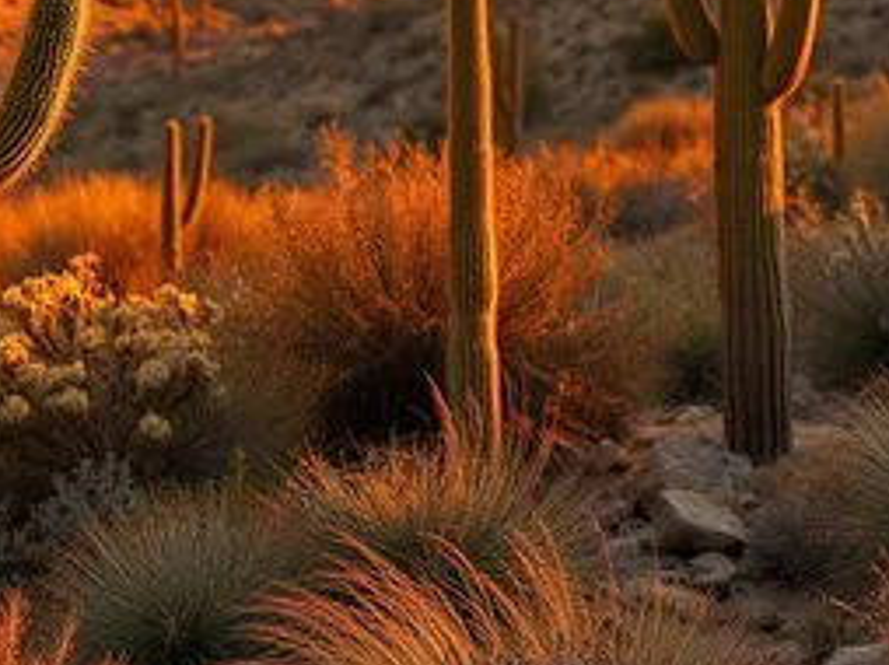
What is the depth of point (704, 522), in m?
8.914
